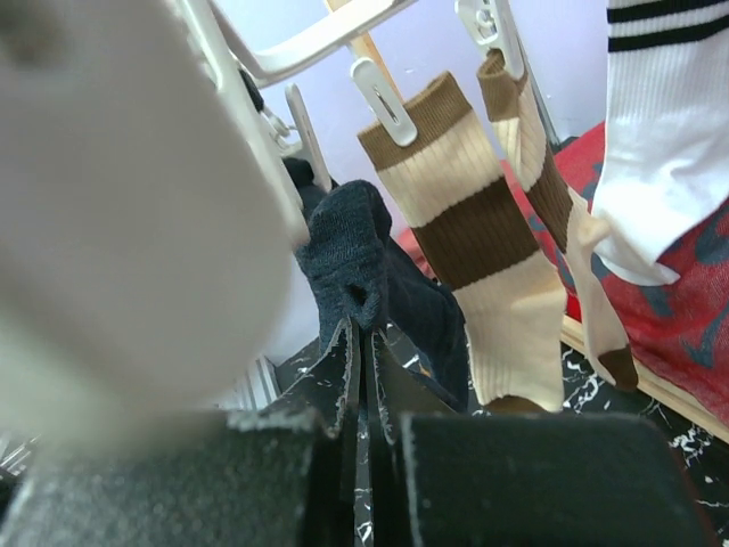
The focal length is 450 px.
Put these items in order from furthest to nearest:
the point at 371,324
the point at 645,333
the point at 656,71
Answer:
the point at 645,333 → the point at 656,71 → the point at 371,324

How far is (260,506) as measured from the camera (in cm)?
3.0

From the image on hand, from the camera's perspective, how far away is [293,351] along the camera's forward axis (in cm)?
85.8

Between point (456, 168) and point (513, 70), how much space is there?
2.25 inches

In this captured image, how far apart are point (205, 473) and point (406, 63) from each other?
2.773ft

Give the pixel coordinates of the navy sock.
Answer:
(353, 245)

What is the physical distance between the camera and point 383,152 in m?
0.251

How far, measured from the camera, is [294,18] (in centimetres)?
69.4

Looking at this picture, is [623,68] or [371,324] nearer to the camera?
[371,324]

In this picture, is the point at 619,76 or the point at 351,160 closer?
the point at 619,76

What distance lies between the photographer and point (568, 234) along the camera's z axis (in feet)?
0.880

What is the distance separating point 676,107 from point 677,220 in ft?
0.273

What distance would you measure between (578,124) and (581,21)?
20.3 centimetres

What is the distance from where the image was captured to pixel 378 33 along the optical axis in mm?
744

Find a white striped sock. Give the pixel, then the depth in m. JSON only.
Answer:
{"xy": [661, 160], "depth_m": 0.322}

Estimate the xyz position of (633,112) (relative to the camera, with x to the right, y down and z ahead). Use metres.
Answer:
(0.185, -0.116, 0.308)

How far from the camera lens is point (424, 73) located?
79.5cm

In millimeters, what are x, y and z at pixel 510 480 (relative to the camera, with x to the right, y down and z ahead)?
(10, 14, 31)

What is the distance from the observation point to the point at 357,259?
13.7 centimetres
